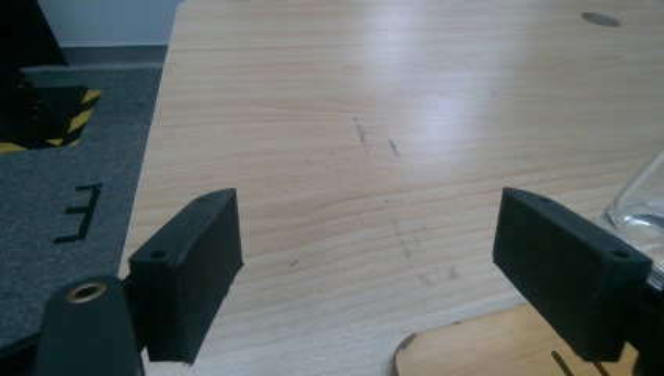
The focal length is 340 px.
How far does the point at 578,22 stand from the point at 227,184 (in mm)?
504

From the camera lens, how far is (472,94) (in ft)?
0.995

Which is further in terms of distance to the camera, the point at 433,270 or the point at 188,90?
the point at 188,90

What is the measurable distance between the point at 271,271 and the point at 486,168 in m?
0.163

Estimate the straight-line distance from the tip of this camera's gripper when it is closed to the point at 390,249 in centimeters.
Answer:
8.1

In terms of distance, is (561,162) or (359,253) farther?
(561,162)

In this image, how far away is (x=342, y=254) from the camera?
18.2 centimetres

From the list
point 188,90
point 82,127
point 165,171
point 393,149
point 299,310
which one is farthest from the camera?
point 82,127

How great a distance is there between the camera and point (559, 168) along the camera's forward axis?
9.57 inches

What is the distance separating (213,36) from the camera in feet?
1.135

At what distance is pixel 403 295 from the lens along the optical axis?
0.169 m

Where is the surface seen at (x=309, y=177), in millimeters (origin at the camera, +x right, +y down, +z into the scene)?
(-15, -6, 220)

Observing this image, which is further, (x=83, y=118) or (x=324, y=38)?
(x=83, y=118)

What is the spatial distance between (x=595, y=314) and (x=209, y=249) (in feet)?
0.270

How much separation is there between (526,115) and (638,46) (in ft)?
0.843

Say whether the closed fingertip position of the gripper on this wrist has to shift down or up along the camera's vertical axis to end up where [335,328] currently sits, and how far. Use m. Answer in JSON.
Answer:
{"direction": "down", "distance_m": 0.057}

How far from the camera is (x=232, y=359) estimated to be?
0.144m

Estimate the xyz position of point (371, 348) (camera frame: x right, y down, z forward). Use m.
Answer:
(0.017, 0.072, 0.151)

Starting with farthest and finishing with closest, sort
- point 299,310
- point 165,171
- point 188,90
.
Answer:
point 188,90, point 165,171, point 299,310

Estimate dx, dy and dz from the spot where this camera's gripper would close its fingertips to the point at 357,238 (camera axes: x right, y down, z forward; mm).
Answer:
(4, 21, 77)

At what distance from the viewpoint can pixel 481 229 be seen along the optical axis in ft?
0.657

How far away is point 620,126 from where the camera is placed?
0.938 feet

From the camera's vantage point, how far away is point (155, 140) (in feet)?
0.770

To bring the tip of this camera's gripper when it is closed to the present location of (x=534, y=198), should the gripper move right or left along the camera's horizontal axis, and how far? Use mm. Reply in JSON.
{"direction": "right", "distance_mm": 45}

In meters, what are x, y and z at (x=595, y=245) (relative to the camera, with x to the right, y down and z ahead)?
(0.053, 0.012, 0.068)

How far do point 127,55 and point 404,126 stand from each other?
5.059 feet

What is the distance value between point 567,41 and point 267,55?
0.356 metres
